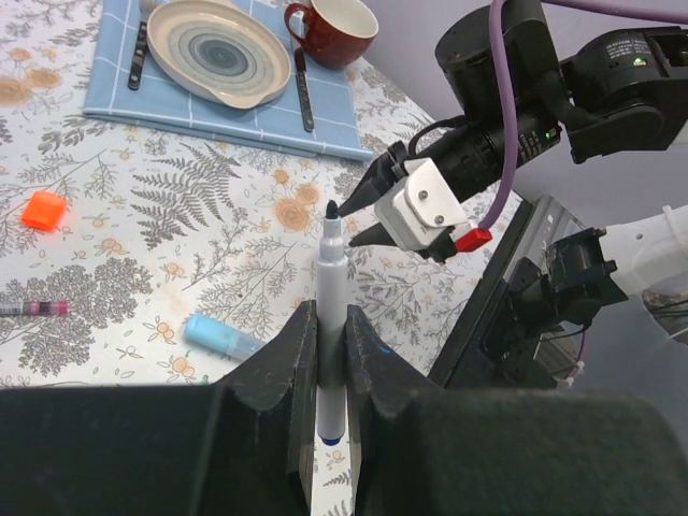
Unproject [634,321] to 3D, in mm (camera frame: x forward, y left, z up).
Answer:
(682, -490, -98)

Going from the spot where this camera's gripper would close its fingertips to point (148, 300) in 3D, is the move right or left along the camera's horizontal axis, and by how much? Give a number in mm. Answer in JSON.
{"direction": "left", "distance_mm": 166}

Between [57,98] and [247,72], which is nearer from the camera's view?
[57,98]

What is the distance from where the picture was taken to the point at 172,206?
17.05 inches

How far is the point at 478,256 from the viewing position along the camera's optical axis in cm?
59.7

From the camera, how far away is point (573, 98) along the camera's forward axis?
30.6 cm

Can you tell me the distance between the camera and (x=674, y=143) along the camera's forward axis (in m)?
0.29

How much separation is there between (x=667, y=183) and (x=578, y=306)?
1.156 ft

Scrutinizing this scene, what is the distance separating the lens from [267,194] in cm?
49.3

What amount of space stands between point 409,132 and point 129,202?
0.44m

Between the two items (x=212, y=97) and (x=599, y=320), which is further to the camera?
(x=599, y=320)

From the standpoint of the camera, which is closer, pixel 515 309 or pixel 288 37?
pixel 515 309

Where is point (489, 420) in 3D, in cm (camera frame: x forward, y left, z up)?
(3.2, -1.2, -1.2)

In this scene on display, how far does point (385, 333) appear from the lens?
46.6 cm

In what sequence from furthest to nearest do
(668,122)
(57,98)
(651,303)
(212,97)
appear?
1. (651,303)
2. (212,97)
3. (57,98)
4. (668,122)

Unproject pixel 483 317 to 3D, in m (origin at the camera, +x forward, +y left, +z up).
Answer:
(0.537, -0.188, -0.071)

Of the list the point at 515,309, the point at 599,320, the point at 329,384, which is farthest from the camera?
the point at 599,320

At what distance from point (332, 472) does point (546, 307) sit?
0.32m

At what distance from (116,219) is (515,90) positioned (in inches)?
14.24

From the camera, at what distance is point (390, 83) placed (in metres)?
0.72

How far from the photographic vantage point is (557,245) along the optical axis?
0.49m

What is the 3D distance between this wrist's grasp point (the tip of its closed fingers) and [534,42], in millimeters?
235

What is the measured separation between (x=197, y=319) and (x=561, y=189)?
0.66 metres

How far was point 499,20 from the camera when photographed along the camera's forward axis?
259mm

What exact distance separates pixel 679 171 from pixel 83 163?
2.630 feet

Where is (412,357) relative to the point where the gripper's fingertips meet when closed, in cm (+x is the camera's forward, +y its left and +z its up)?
(31.7, -8.6, -8.8)

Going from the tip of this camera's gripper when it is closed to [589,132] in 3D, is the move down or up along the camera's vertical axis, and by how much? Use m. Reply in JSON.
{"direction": "up", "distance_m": 0.107}
